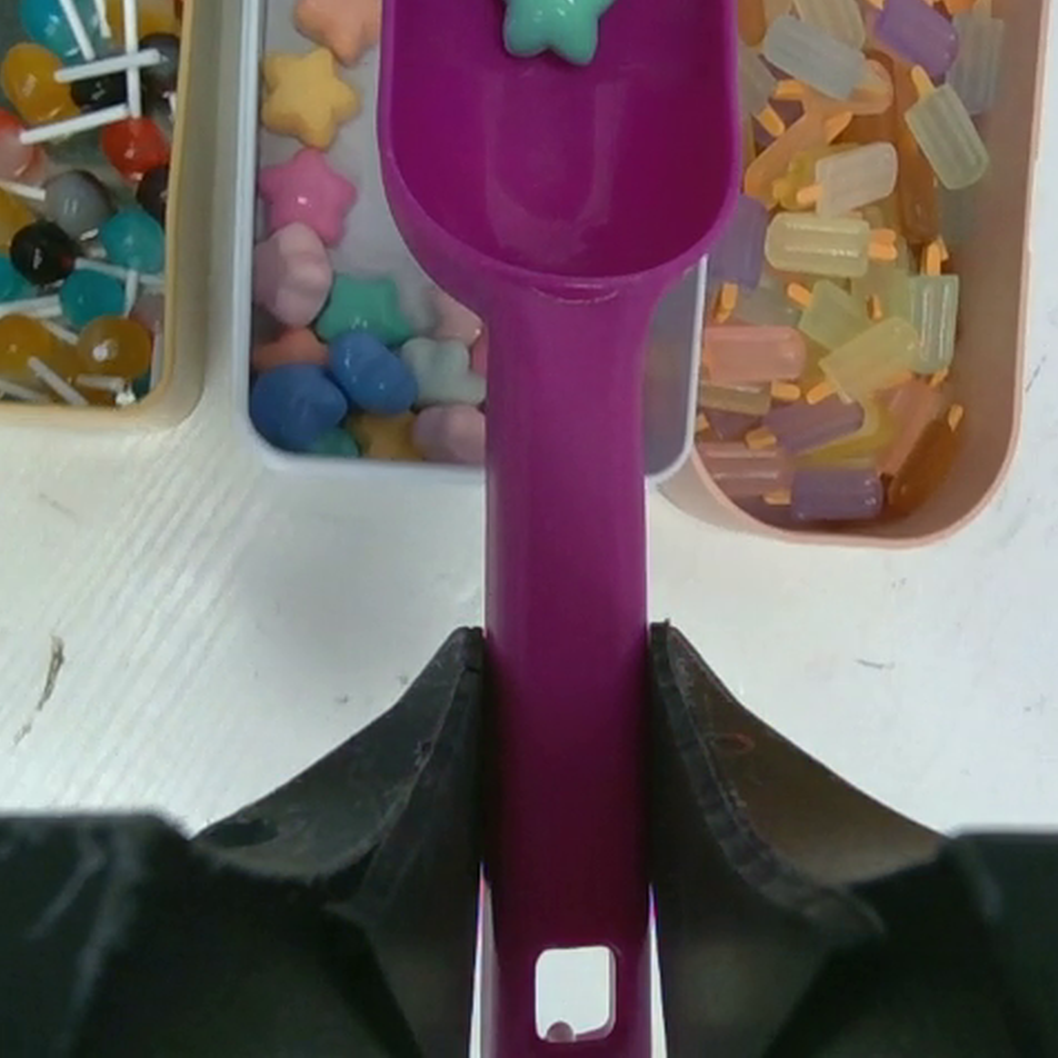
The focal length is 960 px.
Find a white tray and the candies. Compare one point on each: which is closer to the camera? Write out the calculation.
White tray: pixel (241, 325), depth ~ 18.2 cm
Candies: pixel (305, 203), depth ~ 22.5 cm
Depths: 18.2 < 22.5
Closer to the camera: white tray
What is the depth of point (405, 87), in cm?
13.3
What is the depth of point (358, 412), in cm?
22.7
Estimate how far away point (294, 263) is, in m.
0.222
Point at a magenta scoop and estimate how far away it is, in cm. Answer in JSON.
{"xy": [565, 436], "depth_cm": 12.6}
